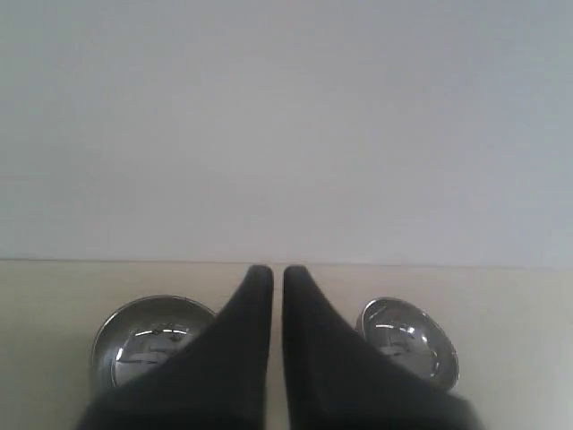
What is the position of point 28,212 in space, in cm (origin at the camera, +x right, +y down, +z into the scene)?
(-26.5, 1.8, 45.9)

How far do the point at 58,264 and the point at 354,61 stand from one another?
1.347 ft

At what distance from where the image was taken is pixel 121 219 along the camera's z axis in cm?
50.3

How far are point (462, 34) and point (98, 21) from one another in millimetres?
334

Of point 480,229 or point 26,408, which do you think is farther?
point 480,229

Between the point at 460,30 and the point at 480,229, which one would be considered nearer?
the point at 460,30

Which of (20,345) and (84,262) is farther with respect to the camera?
(84,262)

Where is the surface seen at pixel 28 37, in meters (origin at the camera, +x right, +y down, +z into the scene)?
(-0.194, -0.119, 0.336)

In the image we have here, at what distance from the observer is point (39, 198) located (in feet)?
1.473

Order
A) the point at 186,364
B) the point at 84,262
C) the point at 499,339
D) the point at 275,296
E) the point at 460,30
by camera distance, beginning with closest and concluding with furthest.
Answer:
the point at 186,364 → the point at 275,296 → the point at 460,30 → the point at 84,262 → the point at 499,339

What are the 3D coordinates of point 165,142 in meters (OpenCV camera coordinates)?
(-0.120, -0.052, 0.442)

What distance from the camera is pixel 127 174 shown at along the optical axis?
1.498 feet

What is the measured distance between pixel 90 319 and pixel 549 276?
832mm

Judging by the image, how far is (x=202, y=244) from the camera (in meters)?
0.577

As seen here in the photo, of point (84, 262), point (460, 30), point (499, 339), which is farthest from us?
point (499, 339)

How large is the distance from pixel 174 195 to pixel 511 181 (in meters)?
0.471

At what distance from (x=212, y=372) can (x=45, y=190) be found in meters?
0.444

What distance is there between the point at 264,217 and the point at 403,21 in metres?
0.281

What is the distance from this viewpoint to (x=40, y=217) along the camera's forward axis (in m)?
0.468

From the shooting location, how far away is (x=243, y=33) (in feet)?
1.247

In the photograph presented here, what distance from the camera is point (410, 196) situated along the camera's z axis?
607 mm

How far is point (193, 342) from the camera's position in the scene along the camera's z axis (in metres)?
0.073

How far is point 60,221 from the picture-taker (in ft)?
1.575
